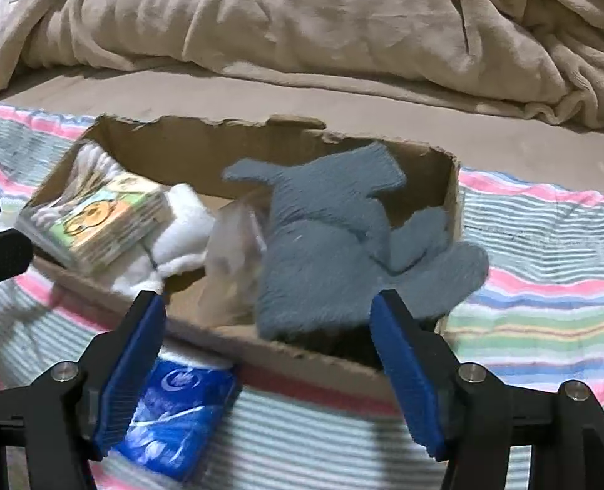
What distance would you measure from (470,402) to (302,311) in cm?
7.9

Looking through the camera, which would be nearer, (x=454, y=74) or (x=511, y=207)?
(x=511, y=207)

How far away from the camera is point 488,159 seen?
319 millimetres

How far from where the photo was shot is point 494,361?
18.0 cm

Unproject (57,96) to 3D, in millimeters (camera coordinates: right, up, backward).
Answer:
(-372, 218, -468)

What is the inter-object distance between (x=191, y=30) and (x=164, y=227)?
30.5 centimetres

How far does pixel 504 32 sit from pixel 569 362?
294mm

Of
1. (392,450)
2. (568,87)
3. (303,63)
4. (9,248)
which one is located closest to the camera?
(9,248)

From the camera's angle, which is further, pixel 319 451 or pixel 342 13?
pixel 342 13

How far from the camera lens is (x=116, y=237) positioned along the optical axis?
0.190 m

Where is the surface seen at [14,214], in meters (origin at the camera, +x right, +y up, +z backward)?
(-0.281, 0.022, -0.301)

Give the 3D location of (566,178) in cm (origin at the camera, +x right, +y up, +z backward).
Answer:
(25.0, 5.2, -29.6)

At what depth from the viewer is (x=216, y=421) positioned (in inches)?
6.70

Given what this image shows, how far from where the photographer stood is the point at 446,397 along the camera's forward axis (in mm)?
76

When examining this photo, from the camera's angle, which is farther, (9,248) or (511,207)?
(511,207)

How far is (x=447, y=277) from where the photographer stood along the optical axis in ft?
0.464

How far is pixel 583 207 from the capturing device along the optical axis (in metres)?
0.240

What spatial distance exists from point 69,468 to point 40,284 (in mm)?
253

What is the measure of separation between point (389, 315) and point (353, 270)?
46mm

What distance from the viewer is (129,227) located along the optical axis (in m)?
0.195

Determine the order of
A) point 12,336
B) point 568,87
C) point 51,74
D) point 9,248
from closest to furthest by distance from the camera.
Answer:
point 9,248, point 12,336, point 568,87, point 51,74

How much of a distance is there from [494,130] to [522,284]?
194 millimetres

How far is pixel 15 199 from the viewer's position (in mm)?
320
